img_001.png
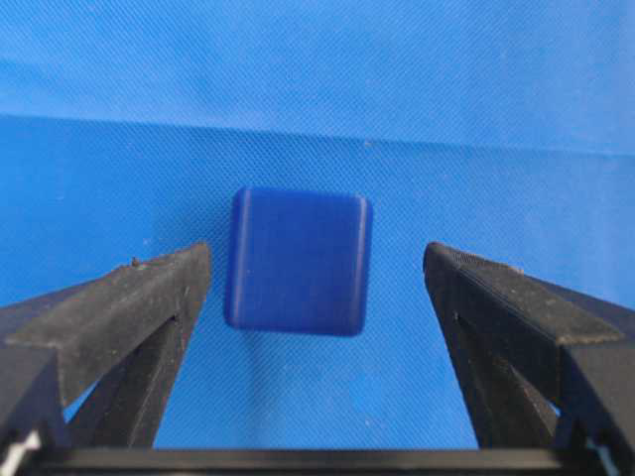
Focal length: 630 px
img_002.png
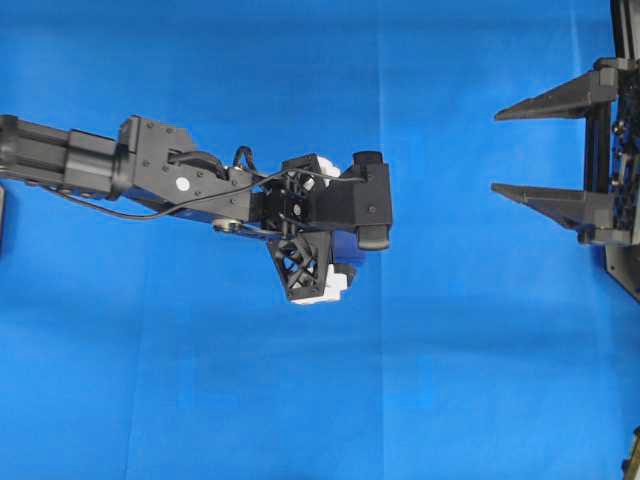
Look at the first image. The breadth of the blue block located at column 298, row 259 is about four centimetres.
